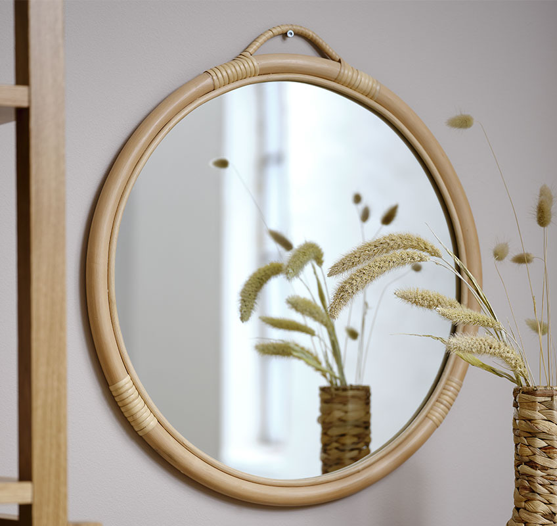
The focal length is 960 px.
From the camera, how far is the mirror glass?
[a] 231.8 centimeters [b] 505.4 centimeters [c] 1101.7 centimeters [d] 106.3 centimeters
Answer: d
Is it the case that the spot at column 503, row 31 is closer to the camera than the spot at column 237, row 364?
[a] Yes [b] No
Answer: b
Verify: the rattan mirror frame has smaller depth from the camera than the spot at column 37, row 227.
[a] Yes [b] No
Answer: b
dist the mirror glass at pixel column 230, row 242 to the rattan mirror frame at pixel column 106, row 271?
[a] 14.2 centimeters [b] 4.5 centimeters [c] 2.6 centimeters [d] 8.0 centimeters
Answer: a
